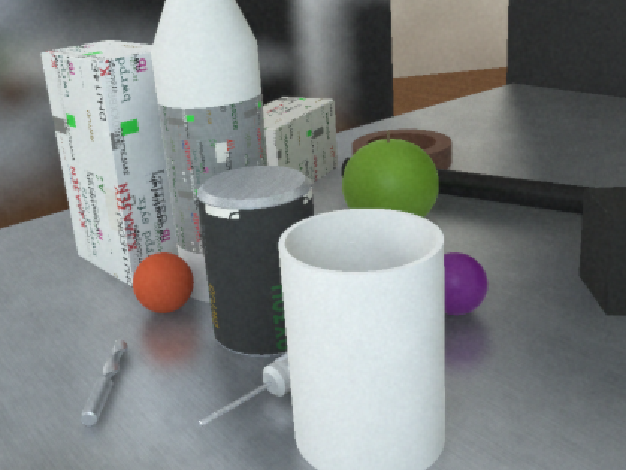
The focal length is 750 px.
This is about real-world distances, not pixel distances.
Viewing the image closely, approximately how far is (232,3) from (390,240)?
0.695 ft

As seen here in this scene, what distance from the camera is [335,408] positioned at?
368 mm

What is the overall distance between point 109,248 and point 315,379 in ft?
0.968

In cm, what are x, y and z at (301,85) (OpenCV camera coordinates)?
(-2.0, -25.6, 127.6)

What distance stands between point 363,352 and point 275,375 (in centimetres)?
10.4

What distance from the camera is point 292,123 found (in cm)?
74.4

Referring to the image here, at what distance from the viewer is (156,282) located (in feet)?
1.730

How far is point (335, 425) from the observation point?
0.372m

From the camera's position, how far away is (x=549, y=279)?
569 mm

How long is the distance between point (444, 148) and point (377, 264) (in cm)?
41.5

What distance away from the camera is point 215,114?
506 mm

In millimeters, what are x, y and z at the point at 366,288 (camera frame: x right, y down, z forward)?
(24, 24, 338)

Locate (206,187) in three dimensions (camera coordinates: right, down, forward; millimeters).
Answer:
(-67, -30, 473)

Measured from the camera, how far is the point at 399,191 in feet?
2.057

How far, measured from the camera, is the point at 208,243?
47.1 cm

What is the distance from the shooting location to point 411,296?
1.135 ft
